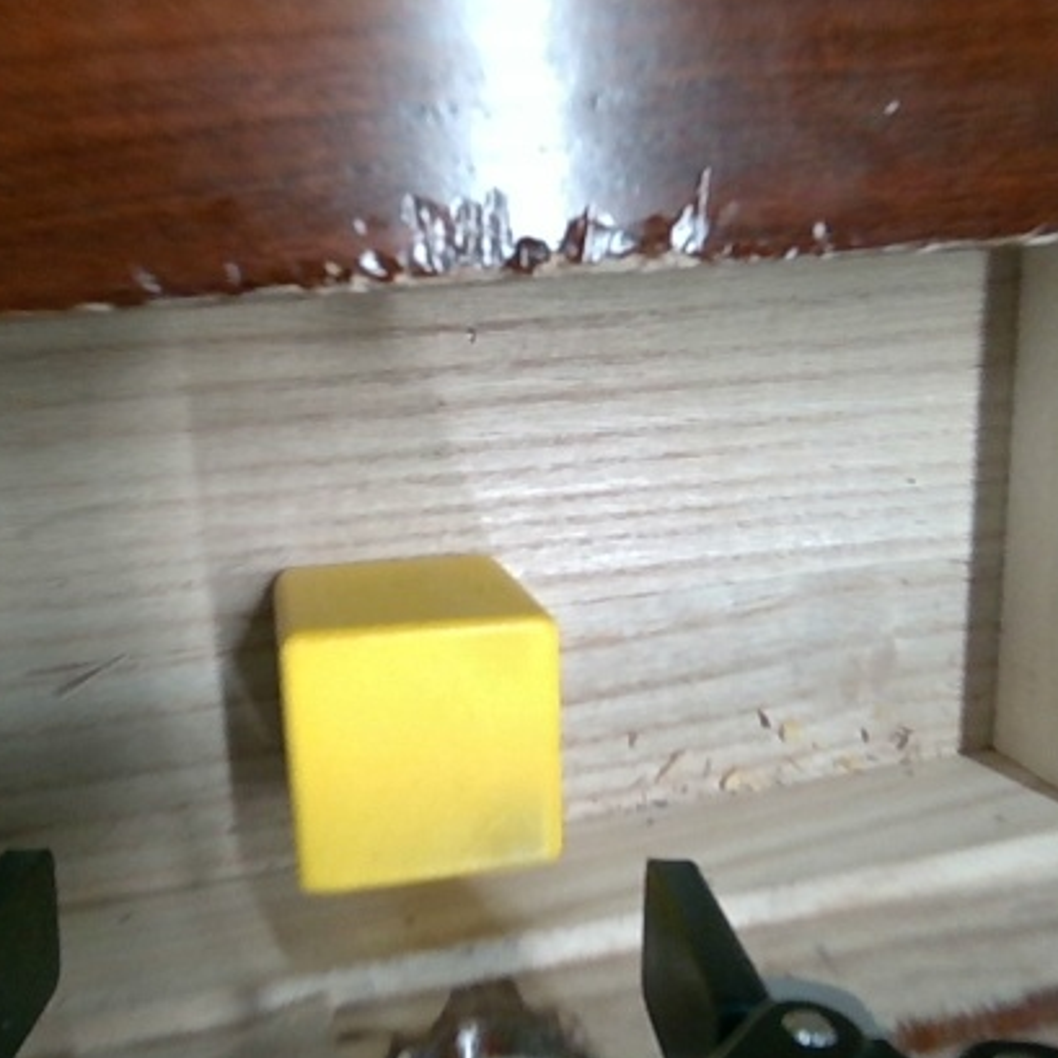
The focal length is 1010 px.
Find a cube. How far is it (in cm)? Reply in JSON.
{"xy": [420, 723], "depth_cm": 16.9}
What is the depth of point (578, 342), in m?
0.219
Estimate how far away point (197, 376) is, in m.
0.208
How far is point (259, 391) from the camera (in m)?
0.210
